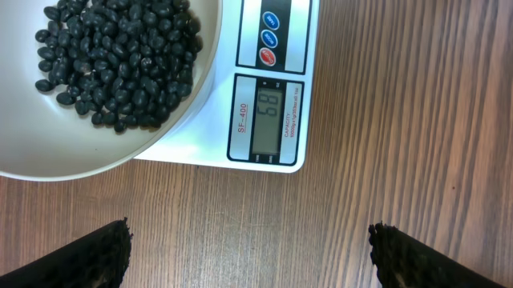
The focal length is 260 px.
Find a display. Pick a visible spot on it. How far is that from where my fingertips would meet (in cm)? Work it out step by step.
Where the fingertips would meet: at (255, 236), depth: about 9.5 cm
Display: at (266, 132), depth: about 20.4 cm
Forward = object depth - fingertip depth = 20.4 - 9.5 = 10.9 cm
Right of the fingertips: about 0.8 cm
Down from the fingertips: about -4.3 cm
Distance = sqrt(forward^2 + right^2 + down^2) = sqrt(10.9^2 + 0.8^2 + (-4.3)^2) = 11.7 cm
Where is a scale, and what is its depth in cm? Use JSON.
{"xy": [241, 131], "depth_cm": 20.2}
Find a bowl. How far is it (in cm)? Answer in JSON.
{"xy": [56, 149], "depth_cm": 15.9}
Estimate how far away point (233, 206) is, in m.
0.222
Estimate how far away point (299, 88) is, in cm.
20.5
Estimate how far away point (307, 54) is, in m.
0.204
